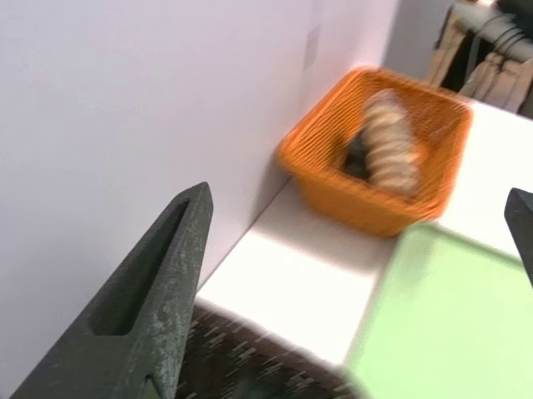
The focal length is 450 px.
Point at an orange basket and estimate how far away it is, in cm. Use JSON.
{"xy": [343, 197], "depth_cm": 49.5}
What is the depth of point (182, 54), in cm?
29.3
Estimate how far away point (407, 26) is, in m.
1.141
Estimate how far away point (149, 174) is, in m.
0.313
